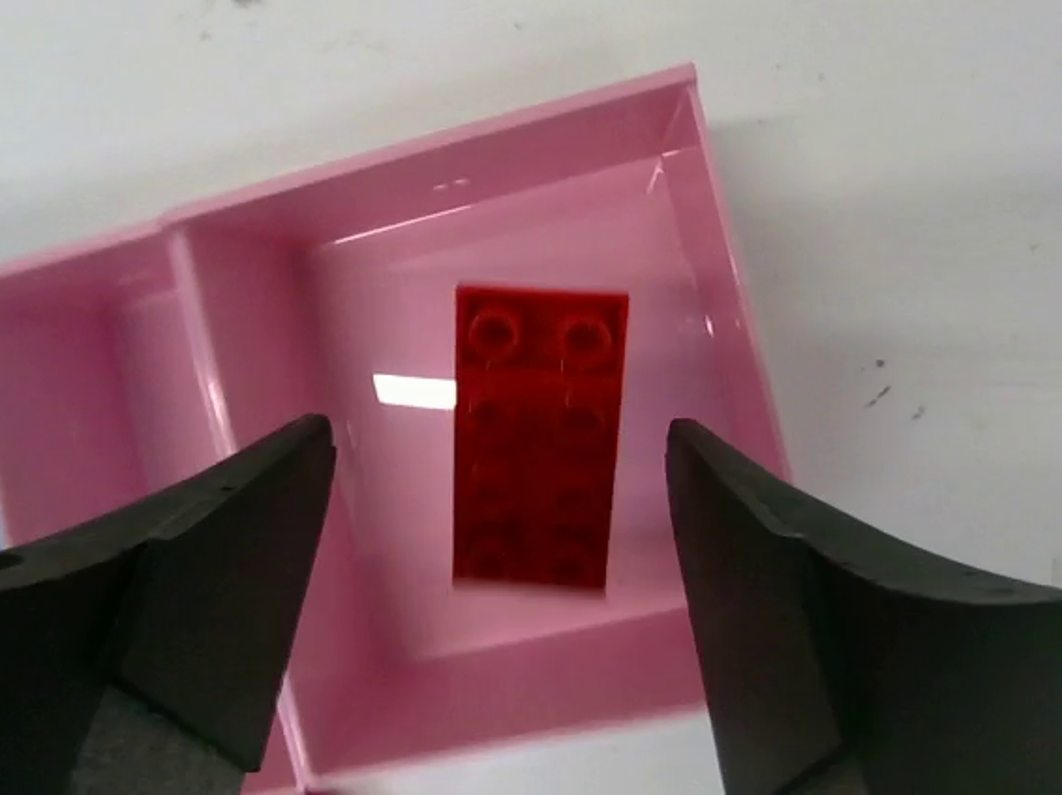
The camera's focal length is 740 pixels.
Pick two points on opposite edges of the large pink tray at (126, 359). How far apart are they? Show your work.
Real size ≈ 16.4 cm
Edge pixels: (315, 171), (451, 748)
Apparent size = √((451 − 315)² + (748 − 171)²) = 593 px
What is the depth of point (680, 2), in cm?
25.9
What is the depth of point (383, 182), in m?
0.213
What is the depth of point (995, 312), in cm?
25.1
